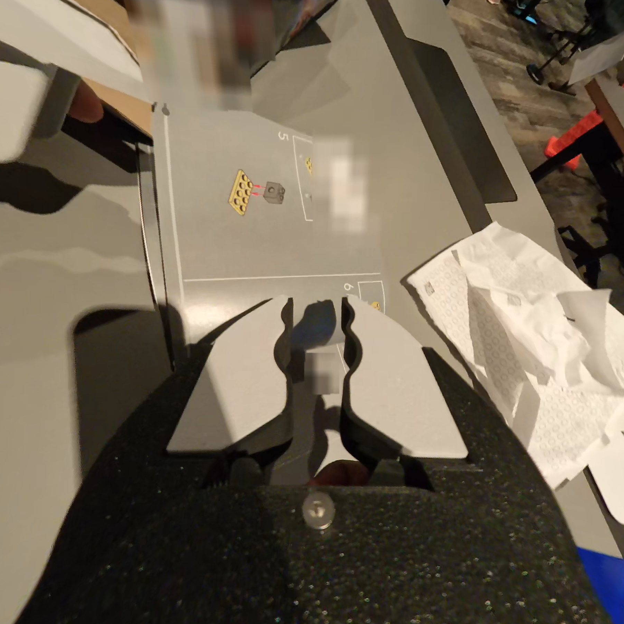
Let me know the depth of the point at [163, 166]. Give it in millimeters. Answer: 143 mm
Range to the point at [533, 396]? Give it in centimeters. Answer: 20.7 cm
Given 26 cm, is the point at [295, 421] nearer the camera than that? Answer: yes
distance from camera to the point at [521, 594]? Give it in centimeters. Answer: 3.9 cm
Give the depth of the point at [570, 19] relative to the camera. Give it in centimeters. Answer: 403.5 cm
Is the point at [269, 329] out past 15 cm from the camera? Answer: no
